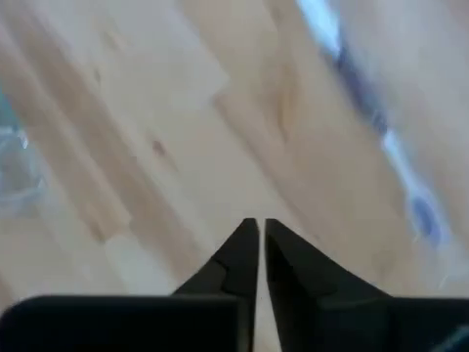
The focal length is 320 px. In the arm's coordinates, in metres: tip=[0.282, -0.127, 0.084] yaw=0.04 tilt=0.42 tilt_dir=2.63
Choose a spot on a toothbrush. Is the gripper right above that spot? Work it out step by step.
Toothbrush: at (427, 215)
Where the gripper would land: (301, 187)
Error right in the image: about 0.070 m
Error up in the image: about -0.012 m
Image right, in the arm's axes = (cos(yaw), sin(yaw)) = (cos(0.04), sin(0.04)) = (0.999, 0.040)
Image up, in the arm's axes = (-sin(yaw), cos(yaw)) = (-0.040, 0.999)
Move = error right * image right + error up * image up = 0.070 * (0.999, 0.040) + (-0.012) * (-0.040, 0.999) = (0.070, -0.009) m
Goal = tip + move = (0.282, -0.127) + (0.070, -0.009) = (0.352, -0.136) m
Distance to move = sqrt(0.070^2 + (-0.009)^2) = 0.071 m
Lined up (within 0.02 m)? 0.071 >= 0.02, so no
